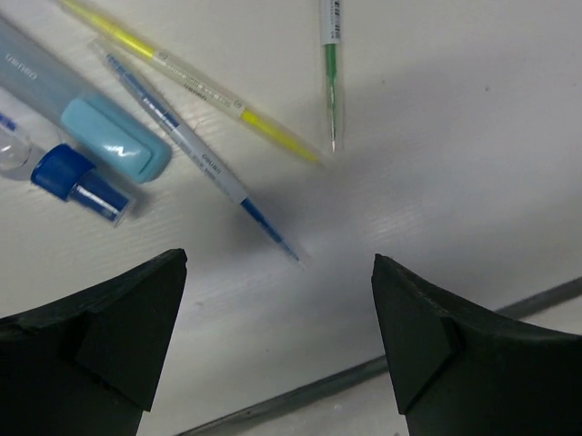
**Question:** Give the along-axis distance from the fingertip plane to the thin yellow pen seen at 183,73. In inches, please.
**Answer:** 3.3 inches

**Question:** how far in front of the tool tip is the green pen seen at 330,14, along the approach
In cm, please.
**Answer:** 10.9 centimeters

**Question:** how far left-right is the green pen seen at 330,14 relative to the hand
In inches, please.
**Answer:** 1.0 inches right

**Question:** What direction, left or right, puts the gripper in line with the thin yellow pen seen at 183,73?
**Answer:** left

